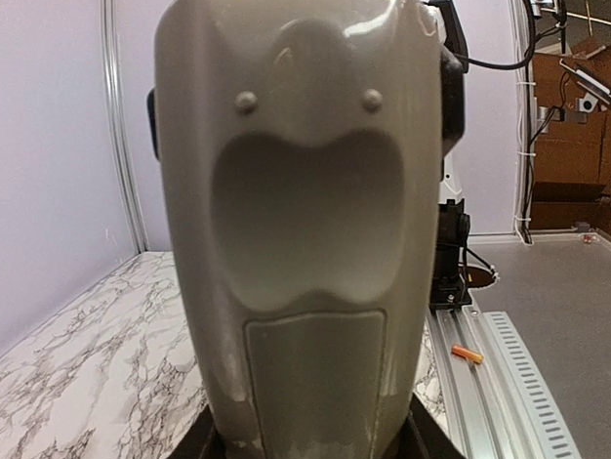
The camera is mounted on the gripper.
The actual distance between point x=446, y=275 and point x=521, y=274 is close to 17.6 cm.
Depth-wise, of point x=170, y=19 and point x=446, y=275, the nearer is point x=170, y=19.
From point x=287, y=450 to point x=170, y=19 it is 8.9 cm.
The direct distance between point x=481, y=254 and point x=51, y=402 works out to 79.1 cm.
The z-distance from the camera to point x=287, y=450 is 6.4 cm.
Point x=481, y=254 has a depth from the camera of 61.6 cm.
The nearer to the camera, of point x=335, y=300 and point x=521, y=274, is point x=335, y=300.
